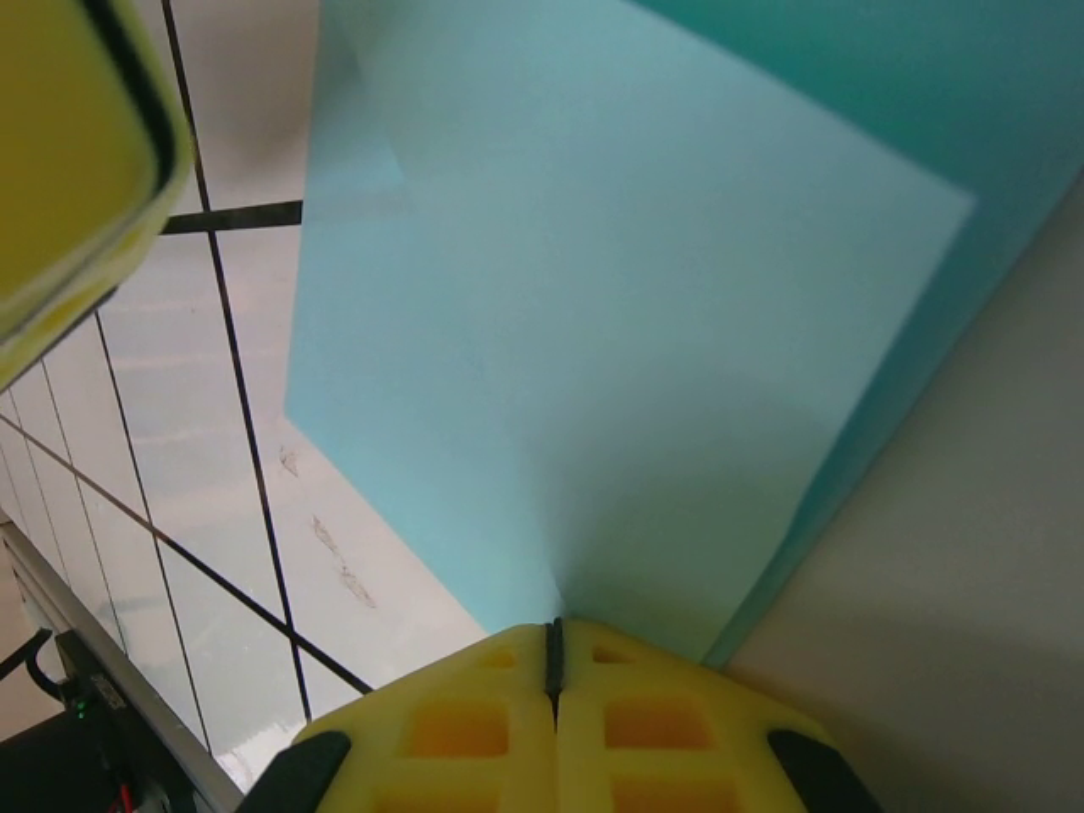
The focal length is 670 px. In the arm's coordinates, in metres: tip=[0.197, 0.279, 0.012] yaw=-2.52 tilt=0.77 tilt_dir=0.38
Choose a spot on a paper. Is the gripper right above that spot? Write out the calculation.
Paper: at (593, 337)
Spot straight below the gripper: (572, 649)
Offset right in the picture ≈ 0.005 m
Offset up in the picture ≈ 0.045 m
Picture right, in the arm's axes = (cos(yaw), sin(yaw)) = (cos(-2.52), sin(-2.52)) = (-0.813, -0.582)
Picture up, in the arm's axes = (-sin(yaw), cos(yaw)) = (0.582, -0.813)
Move = offset right × picture right + offset up × picture up = 0.005 × (-0.813, -0.582) + 0.045 × (0.582, -0.813) = (0.022, -0.039) m
Target = tip + move = (0.197, 0.279) + (0.022, -0.039) = (0.219, 0.240) m
Distance to move = √(0.022² + (-0.039)²) = 0.045 m
Lined up (within 0.02 m)? 0.045 ≥ 0.02, so no
